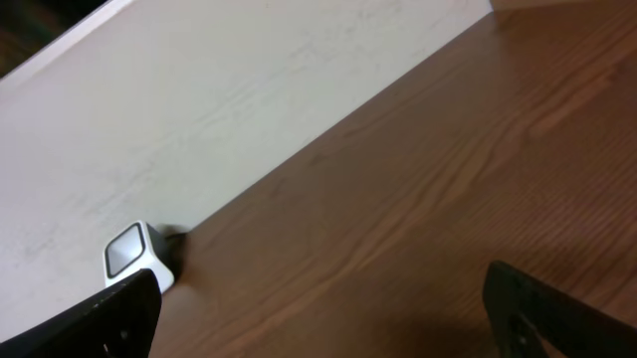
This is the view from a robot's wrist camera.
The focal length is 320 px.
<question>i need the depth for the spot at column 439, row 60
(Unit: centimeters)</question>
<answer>Close to 58.6 centimeters.</answer>
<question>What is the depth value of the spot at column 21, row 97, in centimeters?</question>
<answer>49.0 centimeters, roughly.</answer>
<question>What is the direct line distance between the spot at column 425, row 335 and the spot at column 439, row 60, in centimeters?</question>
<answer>It's about 50.2 centimeters.</answer>
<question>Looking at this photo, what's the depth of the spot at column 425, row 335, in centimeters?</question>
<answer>Roughly 23.7 centimeters.</answer>
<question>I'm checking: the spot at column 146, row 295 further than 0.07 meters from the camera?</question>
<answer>Yep.</answer>
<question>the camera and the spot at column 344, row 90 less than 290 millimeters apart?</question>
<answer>Nope.</answer>
